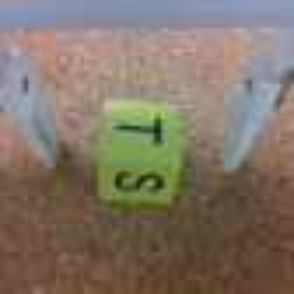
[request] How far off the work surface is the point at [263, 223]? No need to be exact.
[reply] Its height is 0 cm.
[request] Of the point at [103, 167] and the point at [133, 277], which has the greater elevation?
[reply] It's the point at [103, 167].
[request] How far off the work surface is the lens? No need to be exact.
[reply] The camera is at 15 cm.
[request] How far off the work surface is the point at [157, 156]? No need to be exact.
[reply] Its height is 3 cm.
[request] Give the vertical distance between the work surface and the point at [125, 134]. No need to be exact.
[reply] It's 3 cm up.
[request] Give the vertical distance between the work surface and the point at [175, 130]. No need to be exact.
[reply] It's 3 cm up.
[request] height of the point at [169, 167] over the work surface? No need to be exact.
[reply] Its height is 3 cm.
